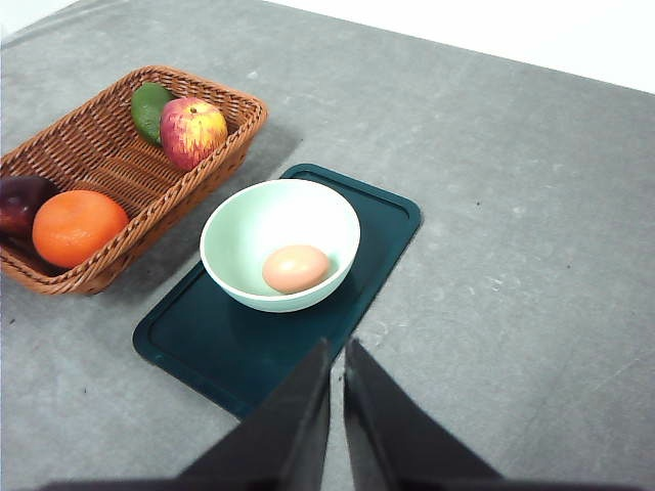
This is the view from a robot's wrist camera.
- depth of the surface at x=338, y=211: 0.419m.
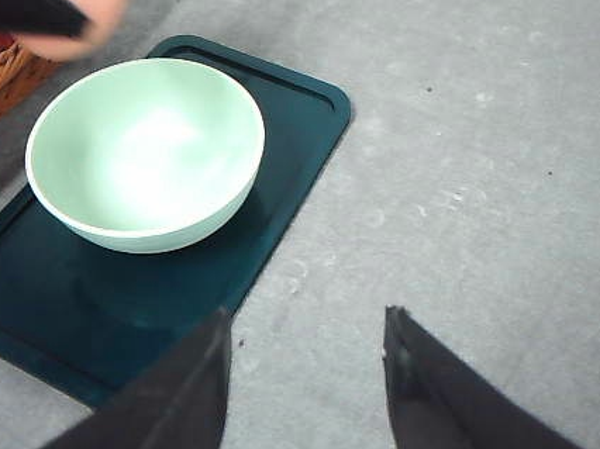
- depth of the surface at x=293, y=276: 0.391m.
